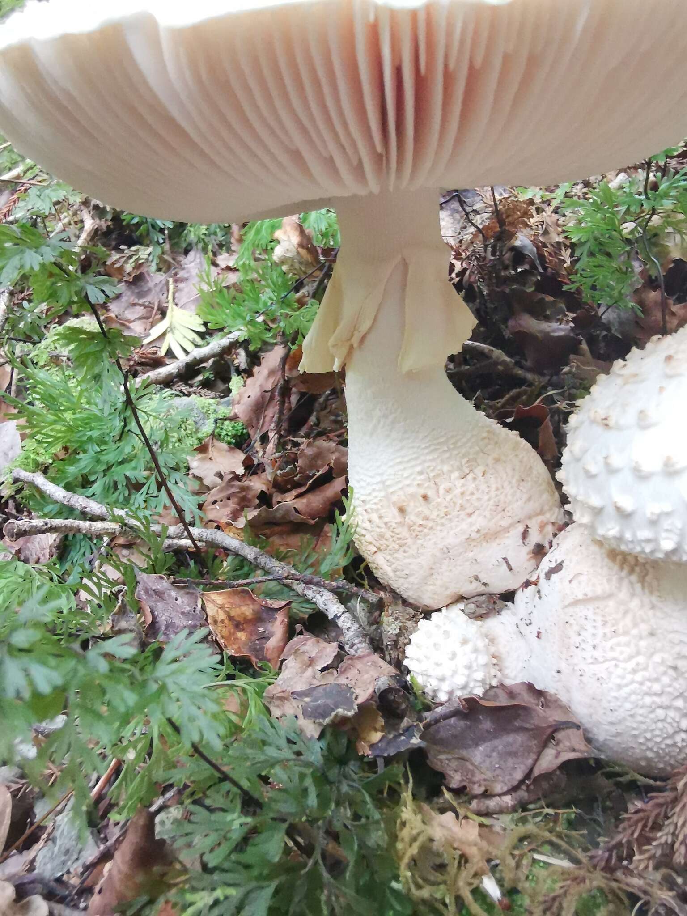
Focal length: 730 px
The actual distance between the lichen-covered stick located at (218, 540) and the dry brown leaf located at (503, 739) is close to twelve centimetres.
Depth comparison of the thin dark stem located at (150, 445) and the dry brown leaf located at (503, 739): the farther is the thin dark stem.
By my estimate, the fallen twig located at (115, 530) is twenty-eight centimetres from the camera.
